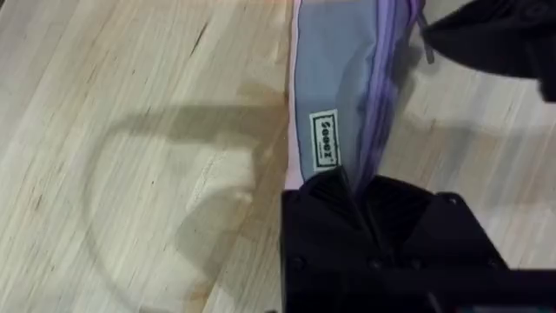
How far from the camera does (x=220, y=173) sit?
0.256m

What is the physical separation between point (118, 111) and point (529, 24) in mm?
255

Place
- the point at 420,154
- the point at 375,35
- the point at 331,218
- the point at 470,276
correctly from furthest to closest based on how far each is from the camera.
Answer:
1. the point at 420,154
2. the point at 375,35
3. the point at 331,218
4. the point at 470,276

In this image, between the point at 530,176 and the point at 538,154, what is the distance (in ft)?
0.072

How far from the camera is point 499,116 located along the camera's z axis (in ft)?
0.951

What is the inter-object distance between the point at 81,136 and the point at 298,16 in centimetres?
18.9

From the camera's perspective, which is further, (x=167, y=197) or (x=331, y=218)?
(x=167, y=197)

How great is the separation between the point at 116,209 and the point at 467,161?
0.300 metres

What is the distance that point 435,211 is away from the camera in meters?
0.129

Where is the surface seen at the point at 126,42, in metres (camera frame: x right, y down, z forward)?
(-0.118, -0.093, 0.251)

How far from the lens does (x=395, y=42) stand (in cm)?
19.1

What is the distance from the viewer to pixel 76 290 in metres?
0.239

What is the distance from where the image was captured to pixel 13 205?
0.236 meters

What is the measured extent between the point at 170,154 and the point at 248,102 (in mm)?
76

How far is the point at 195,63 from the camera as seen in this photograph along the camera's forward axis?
257 mm

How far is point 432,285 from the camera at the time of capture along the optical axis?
91mm

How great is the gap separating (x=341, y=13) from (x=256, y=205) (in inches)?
6.06

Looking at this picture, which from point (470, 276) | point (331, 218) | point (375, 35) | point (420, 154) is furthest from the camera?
point (420, 154)

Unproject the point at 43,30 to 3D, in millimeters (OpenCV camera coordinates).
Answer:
(-178, -99, 244)

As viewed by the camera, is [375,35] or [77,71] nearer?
[375,35]

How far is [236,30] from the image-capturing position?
0.262 metres

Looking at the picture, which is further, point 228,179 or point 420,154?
point 420,154

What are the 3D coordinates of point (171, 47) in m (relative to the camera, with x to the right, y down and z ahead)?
(-0.084, -0.091, 0.255)
